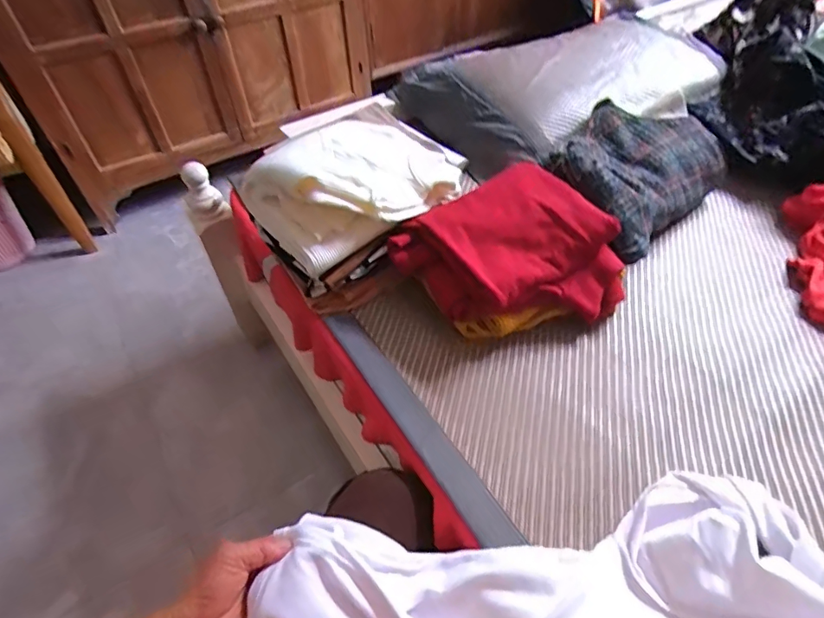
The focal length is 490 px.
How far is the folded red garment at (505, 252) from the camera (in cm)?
65.2
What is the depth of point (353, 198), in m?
0.63
